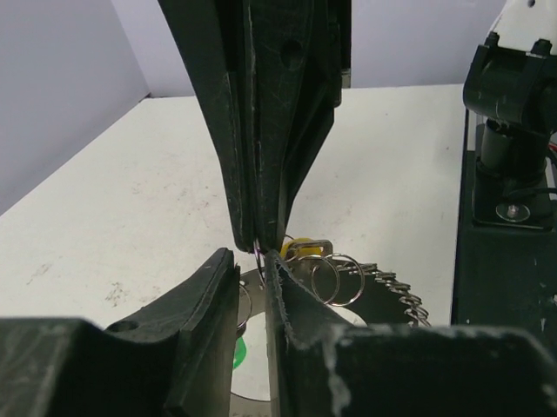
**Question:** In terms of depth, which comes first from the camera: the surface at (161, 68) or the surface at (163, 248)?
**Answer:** the surface at (163, 248)

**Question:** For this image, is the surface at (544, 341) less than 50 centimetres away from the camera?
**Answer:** yes

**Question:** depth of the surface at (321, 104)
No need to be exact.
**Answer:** about 17 centimetres

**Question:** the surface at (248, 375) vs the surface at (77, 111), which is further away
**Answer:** the surface at (77, 111)

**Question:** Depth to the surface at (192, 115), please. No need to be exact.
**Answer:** about 77 centimetres

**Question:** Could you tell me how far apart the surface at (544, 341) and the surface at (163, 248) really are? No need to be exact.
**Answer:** about 40 centimetres

